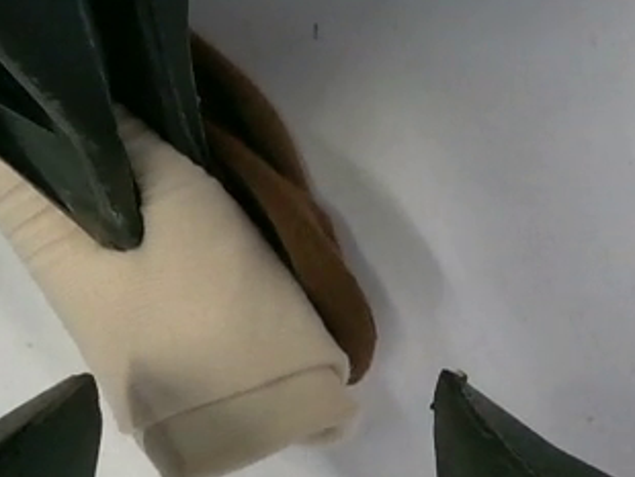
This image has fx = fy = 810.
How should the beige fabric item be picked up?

Pinch it gently across its folded layers so that it doesn't come undone.

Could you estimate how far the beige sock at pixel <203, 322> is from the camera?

145 millimetres

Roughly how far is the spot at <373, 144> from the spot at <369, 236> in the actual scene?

21 millimetres

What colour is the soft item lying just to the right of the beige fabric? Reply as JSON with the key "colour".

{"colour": "brown"}

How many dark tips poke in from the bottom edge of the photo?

Two dark tips

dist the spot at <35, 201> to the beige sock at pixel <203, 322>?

42 millimetres

